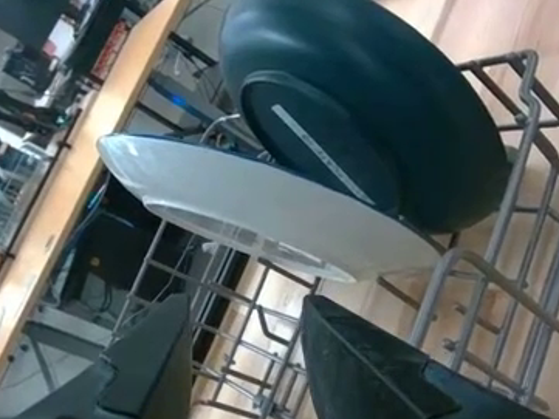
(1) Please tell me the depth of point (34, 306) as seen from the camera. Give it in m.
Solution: 1.629 meters
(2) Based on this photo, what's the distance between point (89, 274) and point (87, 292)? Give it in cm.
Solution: 9.9 centimeters
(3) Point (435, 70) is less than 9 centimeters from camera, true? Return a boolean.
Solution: false
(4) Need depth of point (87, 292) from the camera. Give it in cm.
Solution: 222.7 centimeters
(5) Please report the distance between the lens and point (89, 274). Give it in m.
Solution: 2.198 meters
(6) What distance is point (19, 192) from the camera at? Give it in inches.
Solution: 95.8 inches
